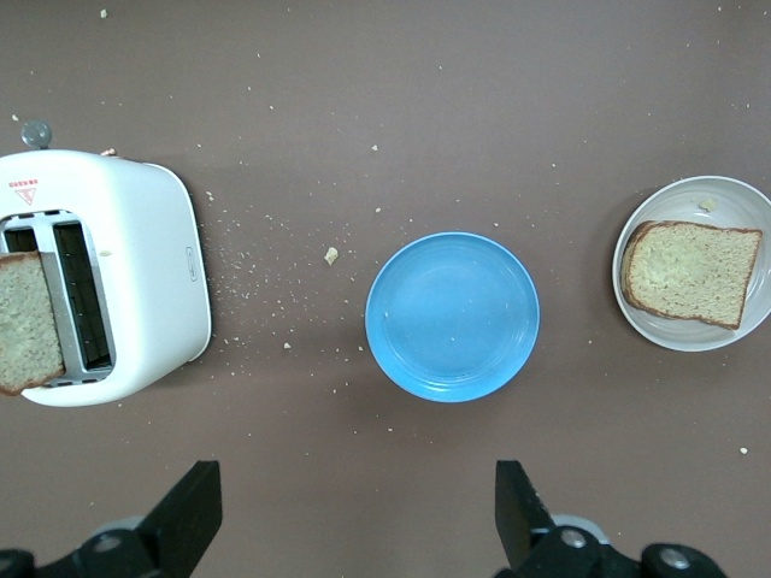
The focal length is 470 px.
Taking the blue plate near column 453, row 313 as the fixed target, in which direction, right or left, must the toaster travel within the frame?
(A) left (B) right
(B) right
With respect to the image's vertical axis, is the blue plate near column 453, row 313 displaced down or up from the toaster?
(A) up (B) down
(B) down
